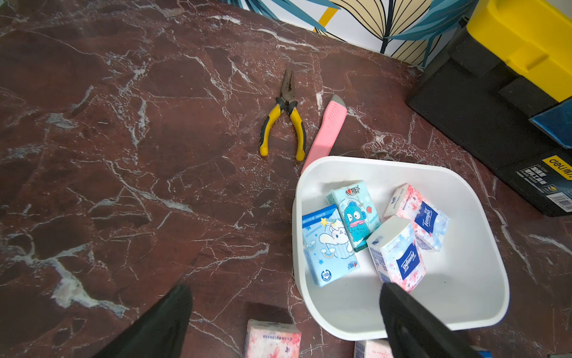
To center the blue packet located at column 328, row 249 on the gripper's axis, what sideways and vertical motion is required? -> Right: 0.048 meters and down: 0.079 meters.
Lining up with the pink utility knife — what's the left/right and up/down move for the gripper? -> Right: 0.082 meters and up: 0.033 meters.
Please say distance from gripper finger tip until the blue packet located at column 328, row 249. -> 0.140 meters.
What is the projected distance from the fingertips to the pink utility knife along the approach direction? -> 0.270 meters.
